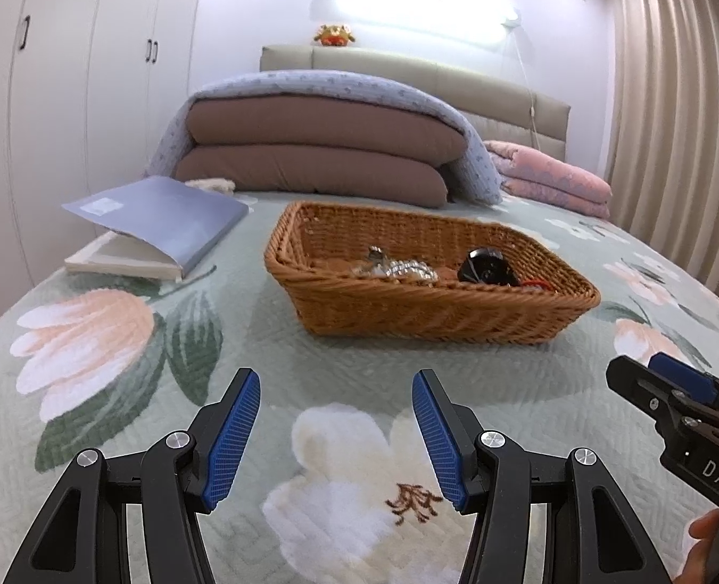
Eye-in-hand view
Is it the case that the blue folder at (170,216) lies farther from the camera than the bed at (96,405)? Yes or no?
Yes
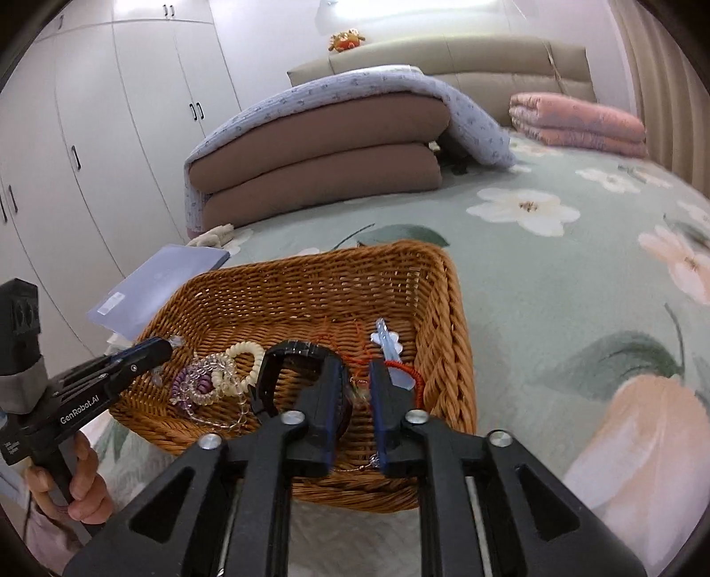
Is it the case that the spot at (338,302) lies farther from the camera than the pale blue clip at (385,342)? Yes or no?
Yes
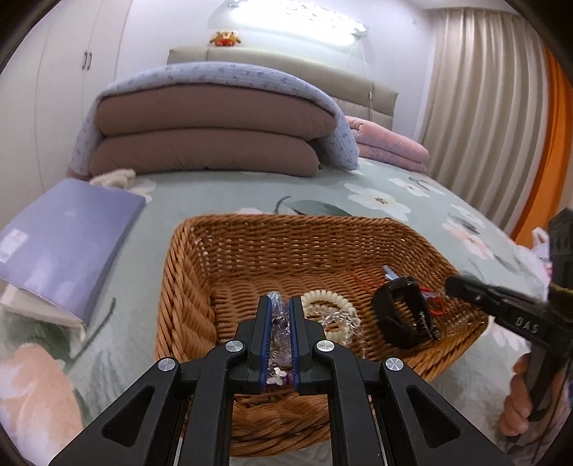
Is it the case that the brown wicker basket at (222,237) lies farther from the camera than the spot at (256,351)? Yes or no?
Yes
